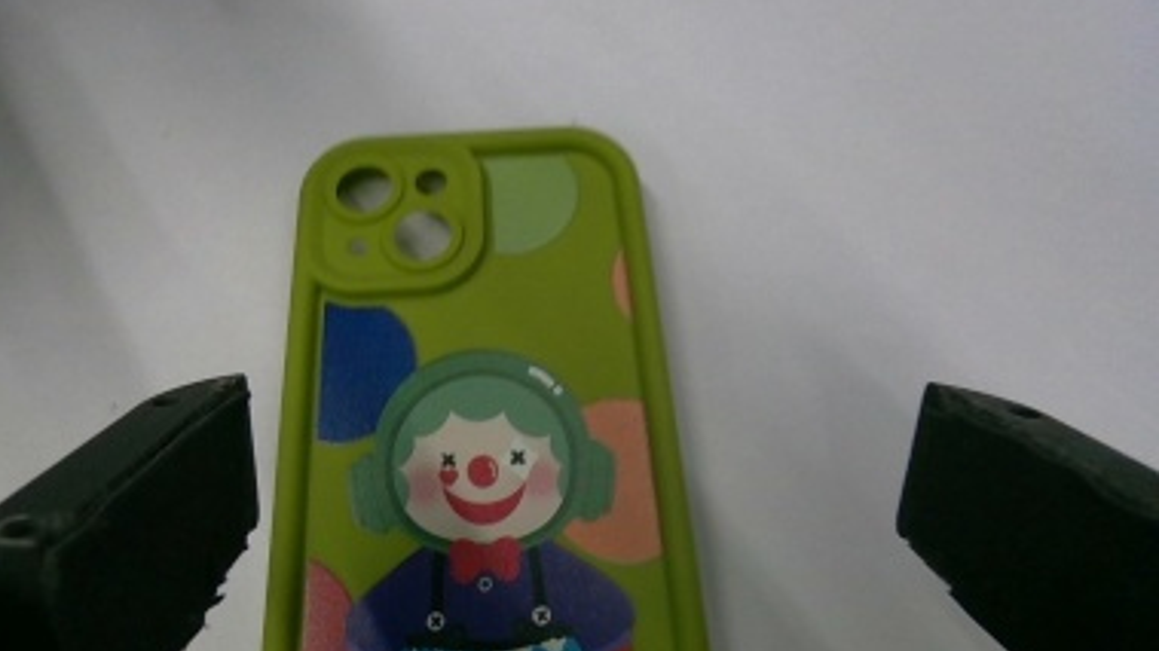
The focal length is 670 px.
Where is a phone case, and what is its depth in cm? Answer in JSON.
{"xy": [484, 585], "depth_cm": 11.5}
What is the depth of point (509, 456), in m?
0.124
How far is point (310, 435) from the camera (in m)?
0.127
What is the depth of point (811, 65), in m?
0.172
